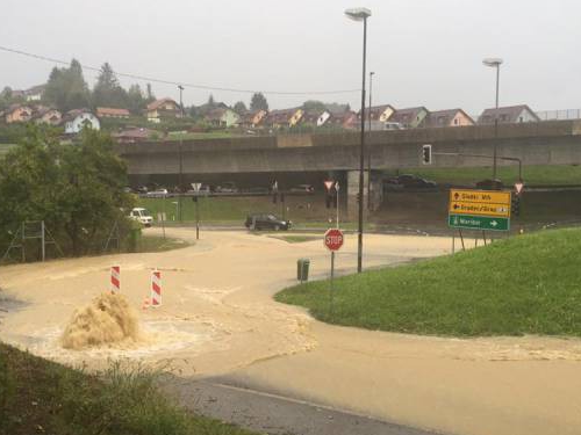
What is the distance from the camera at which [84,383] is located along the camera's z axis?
19.8 feet

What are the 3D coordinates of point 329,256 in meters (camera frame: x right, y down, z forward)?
(2.05, 2.08, 32.67)

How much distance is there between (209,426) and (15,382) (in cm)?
215

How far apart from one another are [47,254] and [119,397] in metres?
29.8

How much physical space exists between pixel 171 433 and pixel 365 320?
11198 mm

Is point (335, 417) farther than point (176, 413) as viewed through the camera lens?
Yes

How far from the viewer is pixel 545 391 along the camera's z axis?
1064 centimetres

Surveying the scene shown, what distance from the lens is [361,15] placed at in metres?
23.5

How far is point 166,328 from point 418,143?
45170 millimetres

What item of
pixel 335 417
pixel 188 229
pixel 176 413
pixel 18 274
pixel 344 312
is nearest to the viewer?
pixel 176 413

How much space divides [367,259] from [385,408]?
864 inches

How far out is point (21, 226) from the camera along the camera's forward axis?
1229 inches

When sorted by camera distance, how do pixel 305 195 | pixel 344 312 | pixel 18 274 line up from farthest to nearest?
pixel 305 195, pixel 18 274, pixel 344 312

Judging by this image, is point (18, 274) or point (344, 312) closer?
point (344, 312)

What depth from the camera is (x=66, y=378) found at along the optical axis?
5.89m

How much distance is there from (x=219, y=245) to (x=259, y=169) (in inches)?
1022

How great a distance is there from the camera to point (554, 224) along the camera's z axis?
51.6m

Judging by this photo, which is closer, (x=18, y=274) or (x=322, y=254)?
(x=18, y=274)

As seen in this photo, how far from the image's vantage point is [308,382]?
11.5 metres

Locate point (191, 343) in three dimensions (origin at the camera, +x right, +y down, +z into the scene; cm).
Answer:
(-232, 296, 1459)

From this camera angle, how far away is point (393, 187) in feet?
238

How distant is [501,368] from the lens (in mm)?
12100

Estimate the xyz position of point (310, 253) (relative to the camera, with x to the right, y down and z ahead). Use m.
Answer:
(1.15, 2.03, 35.00)
